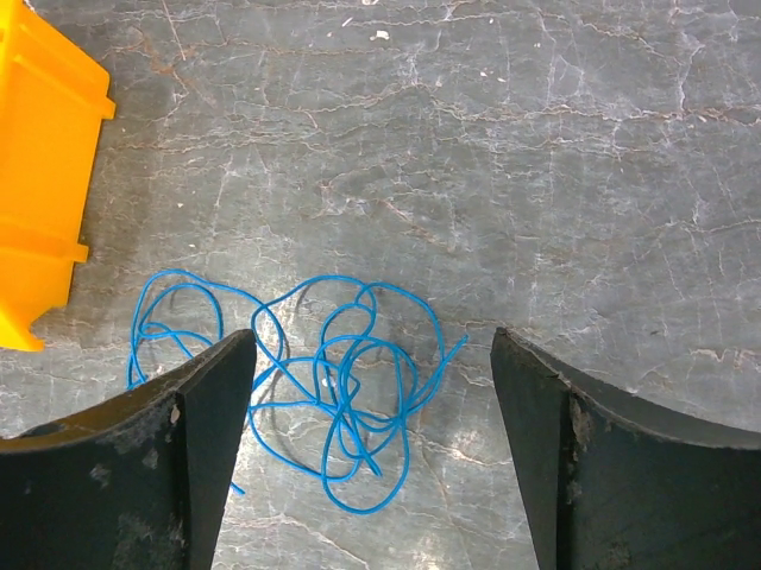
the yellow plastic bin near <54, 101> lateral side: Left.
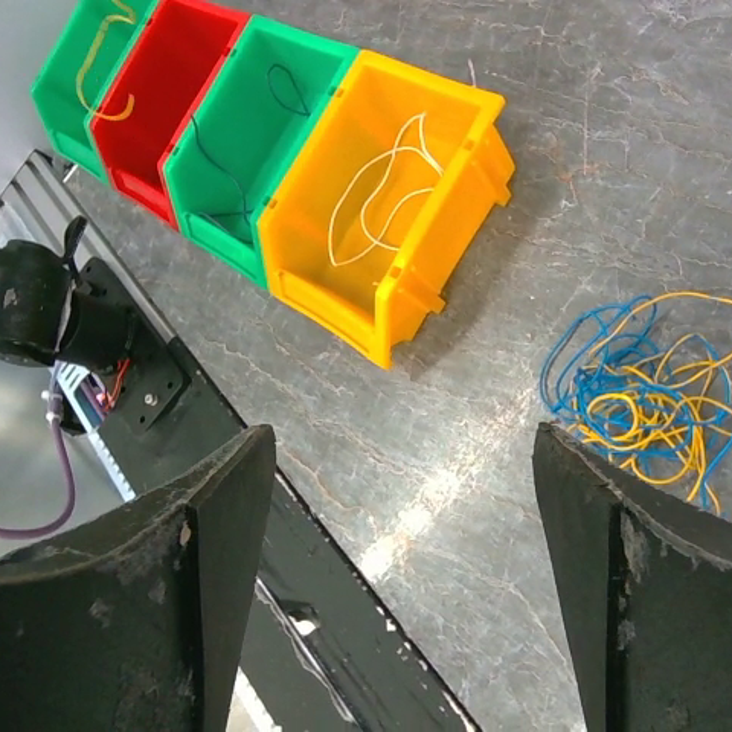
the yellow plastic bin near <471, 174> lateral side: Right.
